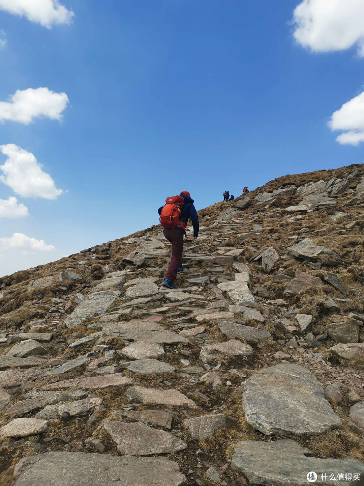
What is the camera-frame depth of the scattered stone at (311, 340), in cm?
598.8
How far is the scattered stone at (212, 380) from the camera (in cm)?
462.9
